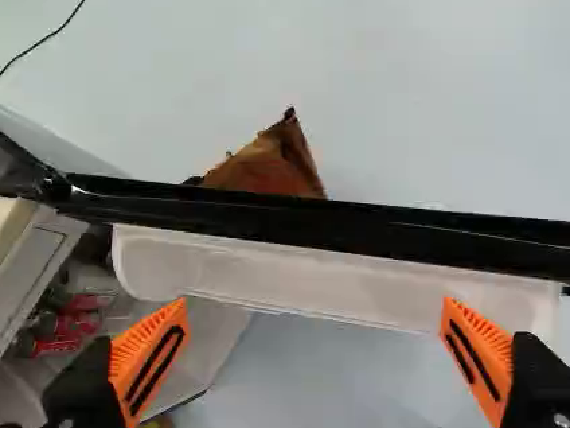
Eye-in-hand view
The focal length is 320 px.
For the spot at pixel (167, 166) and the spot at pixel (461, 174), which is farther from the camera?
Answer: the spot at pixel (167, 166)
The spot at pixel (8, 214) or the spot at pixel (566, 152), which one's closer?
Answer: the spot at pixel (8, 214)
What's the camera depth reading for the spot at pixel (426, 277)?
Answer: approx. 23.8 centimetres
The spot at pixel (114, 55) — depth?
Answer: approx. 155.9 centimetres
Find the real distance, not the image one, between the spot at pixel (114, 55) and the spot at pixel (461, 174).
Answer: approx. 155.0 centimetres
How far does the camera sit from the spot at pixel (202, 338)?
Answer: approx. 95.1 centimetres
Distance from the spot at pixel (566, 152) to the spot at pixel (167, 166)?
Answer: approx. 137.9 centimetres
